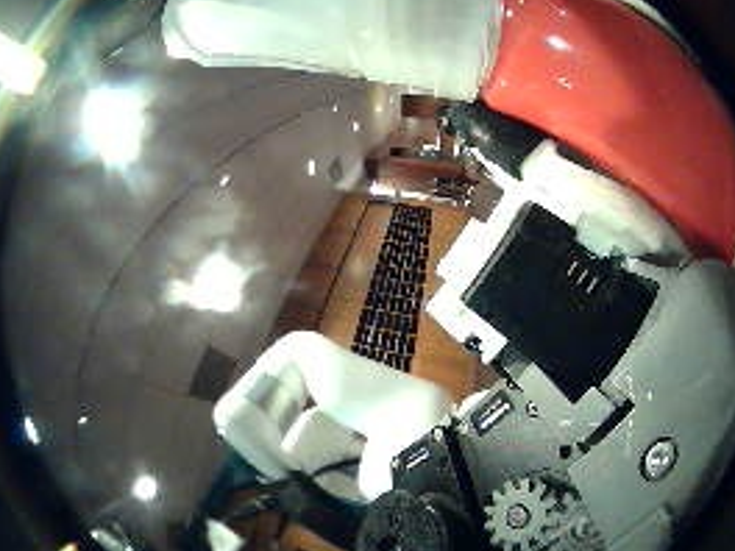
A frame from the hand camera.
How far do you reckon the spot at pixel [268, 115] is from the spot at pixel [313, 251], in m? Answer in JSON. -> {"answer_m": 2.4}
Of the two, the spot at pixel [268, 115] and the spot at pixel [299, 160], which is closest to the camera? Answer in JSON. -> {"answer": "spot at pixel [268, 115]"}
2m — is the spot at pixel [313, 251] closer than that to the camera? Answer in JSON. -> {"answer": false}
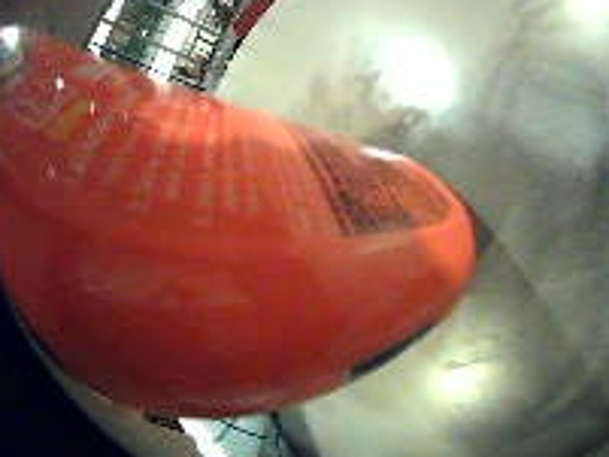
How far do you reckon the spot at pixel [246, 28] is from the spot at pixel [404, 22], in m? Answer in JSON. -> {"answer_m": 0.9}
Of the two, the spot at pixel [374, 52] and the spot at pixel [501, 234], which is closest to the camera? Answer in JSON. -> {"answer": "spot at pixel [501, 234]"}
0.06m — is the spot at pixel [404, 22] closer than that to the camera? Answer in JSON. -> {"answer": false}
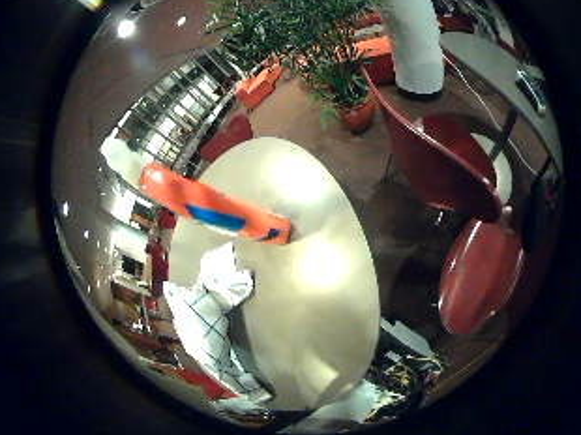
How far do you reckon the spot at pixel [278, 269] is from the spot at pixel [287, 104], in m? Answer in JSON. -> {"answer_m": 3.0}
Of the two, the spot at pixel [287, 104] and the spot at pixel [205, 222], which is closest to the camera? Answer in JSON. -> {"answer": "spot at pixel [205, 222]"}
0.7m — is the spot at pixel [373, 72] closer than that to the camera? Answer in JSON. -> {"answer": false}
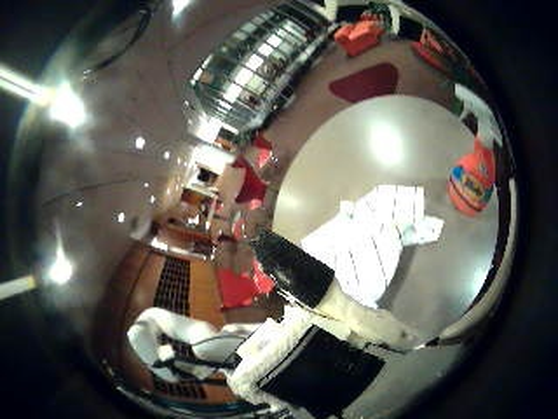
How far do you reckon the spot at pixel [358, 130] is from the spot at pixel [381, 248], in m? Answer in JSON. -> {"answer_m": 0.5}
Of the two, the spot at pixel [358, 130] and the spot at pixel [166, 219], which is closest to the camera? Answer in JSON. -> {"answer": "spot at pixel [358, 130]"}
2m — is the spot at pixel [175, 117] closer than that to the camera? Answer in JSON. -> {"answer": false}
